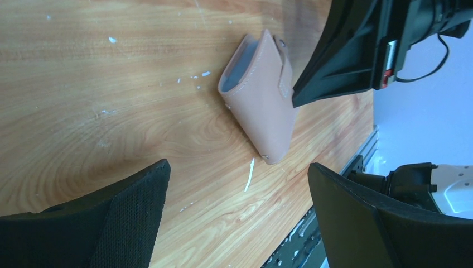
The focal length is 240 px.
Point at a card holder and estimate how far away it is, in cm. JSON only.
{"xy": [255, 89], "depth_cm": 18.2}
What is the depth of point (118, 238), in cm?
8.6
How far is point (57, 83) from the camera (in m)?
0.115
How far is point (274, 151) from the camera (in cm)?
22.9
